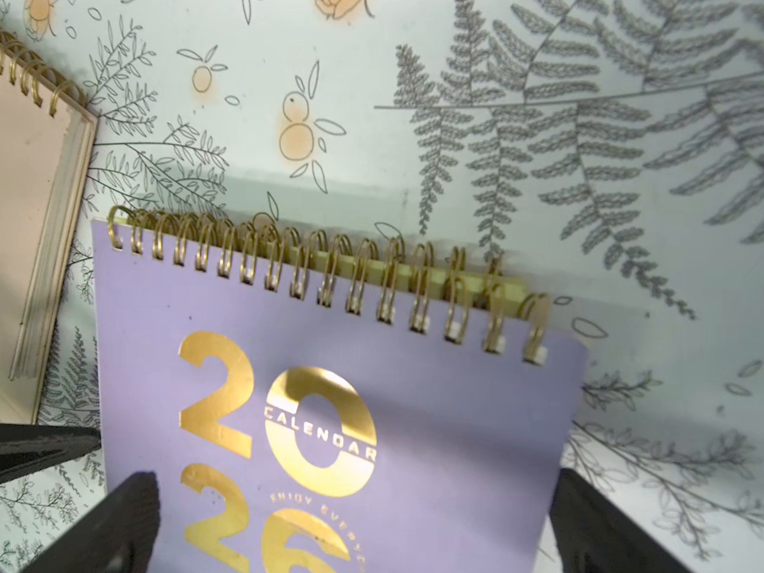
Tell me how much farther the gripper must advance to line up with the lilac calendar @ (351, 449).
13 millimeters
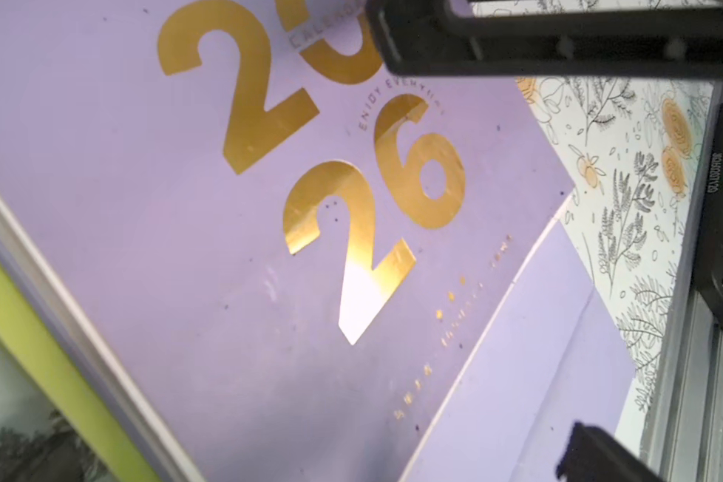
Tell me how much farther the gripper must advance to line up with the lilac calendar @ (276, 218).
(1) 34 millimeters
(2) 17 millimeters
(1)
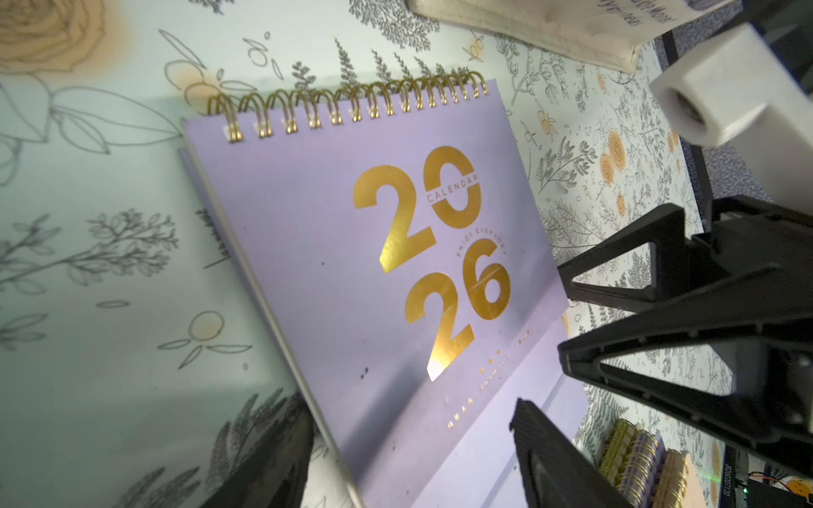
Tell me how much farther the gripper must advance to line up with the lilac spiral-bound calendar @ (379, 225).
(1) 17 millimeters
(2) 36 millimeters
(2)
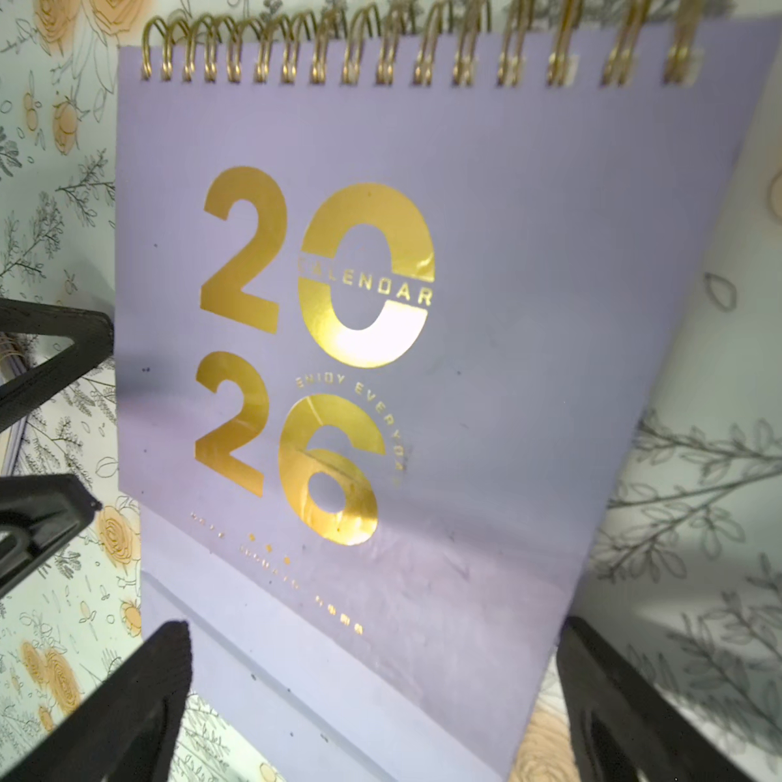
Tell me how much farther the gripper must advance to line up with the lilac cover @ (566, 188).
24 millimeters
